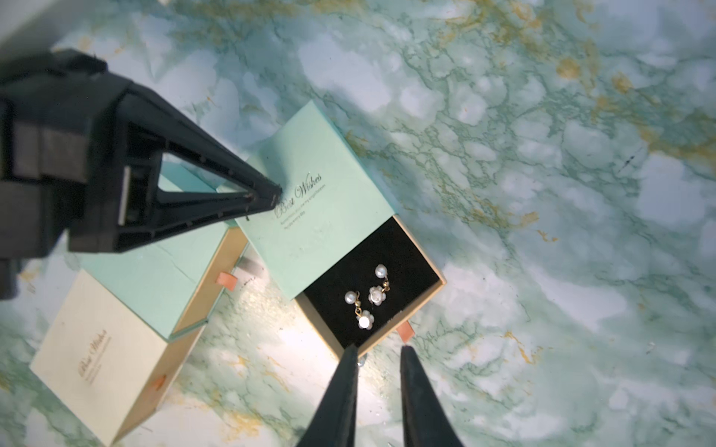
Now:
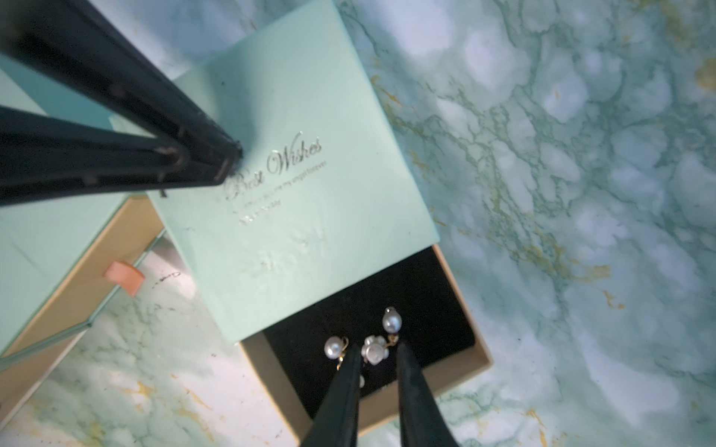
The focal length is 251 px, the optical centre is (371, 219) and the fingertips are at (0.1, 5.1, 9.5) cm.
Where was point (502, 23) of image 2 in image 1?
[420, 78]
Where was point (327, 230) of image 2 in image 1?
[332, 222]
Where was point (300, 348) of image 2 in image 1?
[329, 303]
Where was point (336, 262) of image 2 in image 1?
[339, 239]
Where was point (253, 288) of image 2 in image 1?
[297, 264]
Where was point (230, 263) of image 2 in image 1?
[283, 252]
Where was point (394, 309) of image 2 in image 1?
[382, 264]
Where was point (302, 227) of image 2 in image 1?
[318, 223]
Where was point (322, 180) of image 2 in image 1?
[324, 195]
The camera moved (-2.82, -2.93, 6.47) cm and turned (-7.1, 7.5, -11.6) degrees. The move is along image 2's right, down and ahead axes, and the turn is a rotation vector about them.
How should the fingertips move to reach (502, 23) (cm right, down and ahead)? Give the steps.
In image 1: (420, 78)
Lens distortion: small
Without the rotation = (420, 78) rotated by (7.1, -7.5, 11.6) degrees = (421, 49)
Disparity in x = 421 - 502 = -81 px
Pixels from centre = 421 - 371 = 50 px
Depth = (focal length * move right - pixels from centre * move ahead) / disparity = (251 * (-2.82) - 50 * 6.47) / (-81) = (-707.82 - 323.5) / (-81) = -1031.32 / (-81) = 12.7 cm
Right of the camera: about 6.6 cm
Down from the camera: about -9.3 cm
Offset = (right, down, depth) - fingertips = (6.6, -9.3, 12.7) - (0.1, 5.1, 9.5) = (6.5, -14.4, 3.2) cm
Between the fingers? no
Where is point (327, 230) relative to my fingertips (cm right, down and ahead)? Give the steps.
In image 1: (332, 222)
Lens distortion: small
Without the rotation = (332, 222) rotated by (7.1, -7.5, 11.6) degrees = (301, 179)
Disparity in y = 179 - 230 = -51 px
Pixels from centre = 179 - 219 = -40 px
Depth = (focal length * move down - pixels from centre * move ahead) / disparity = (251 * (-2.93) - (-40) * 6.47) / (-51) = (-735.43 - (-258.8)) / (-51) = -476.63 / (-51) = 9.3 cm
Right of the camera = (x - centre x) * depth / focal length = (327 - 371) * 9.3 / 251 = -1.6 cm
Down from the camera = (y - centre y) * depth / focal length = (230 - 219) * 9.3 / 251 = 0.4 cm
Offset = (right, down, depth) - fingertips = (-1.6, 0.4, 9.3) - (0.1, 5.1, 9.5) = (-1.7, -4.7, -0.2) cm
Between the fingers? no
